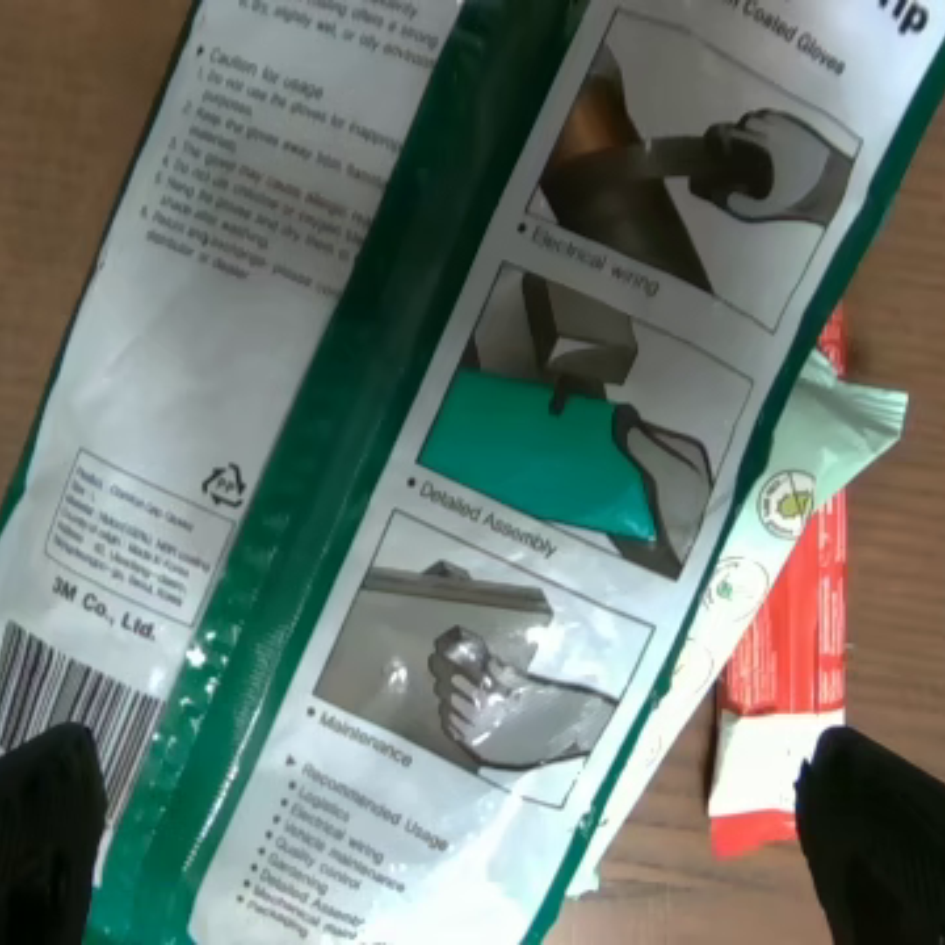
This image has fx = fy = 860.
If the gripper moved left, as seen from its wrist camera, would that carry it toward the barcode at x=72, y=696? yes
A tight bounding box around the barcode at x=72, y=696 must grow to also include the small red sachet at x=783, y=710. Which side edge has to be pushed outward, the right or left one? right
